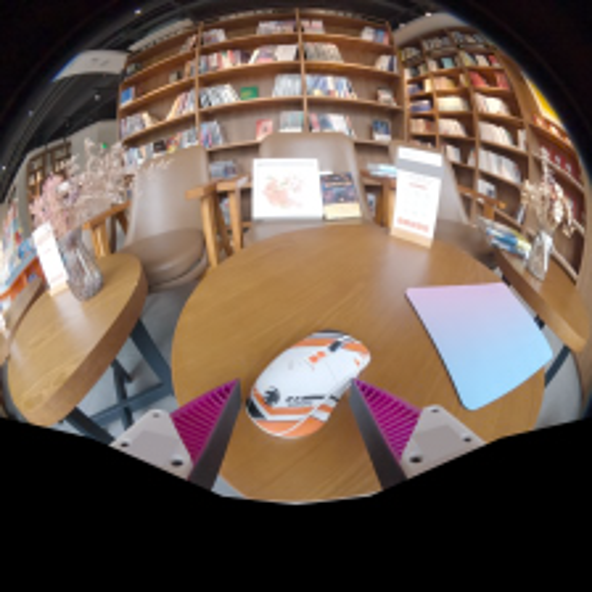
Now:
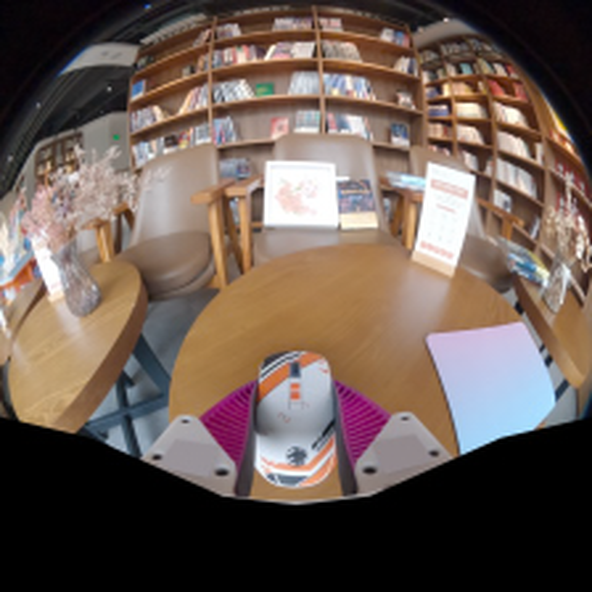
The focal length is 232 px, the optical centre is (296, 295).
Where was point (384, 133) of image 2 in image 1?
[366, 130]
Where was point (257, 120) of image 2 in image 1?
[243, 123]
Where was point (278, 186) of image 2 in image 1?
[265, 182]
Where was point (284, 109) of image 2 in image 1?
[268, 111]
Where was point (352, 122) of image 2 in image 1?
[334, 121]
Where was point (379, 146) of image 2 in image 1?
[361, 143]
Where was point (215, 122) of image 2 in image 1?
[202, 127]
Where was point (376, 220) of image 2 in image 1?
[359, 210]
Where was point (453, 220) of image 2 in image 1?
[426, 196]
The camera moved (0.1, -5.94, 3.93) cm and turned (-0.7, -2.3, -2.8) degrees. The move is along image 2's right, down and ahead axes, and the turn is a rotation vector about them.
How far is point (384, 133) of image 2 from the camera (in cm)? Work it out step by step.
In image 1: (366, 130)
Lens distortion: too large to triangulate
Depth by eye ≈ 154.3 cm
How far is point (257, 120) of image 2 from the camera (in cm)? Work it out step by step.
In image 1: (243, 123)
Lens distortion: too large to triangulate
Depth by eye ≈ 151.3 cm
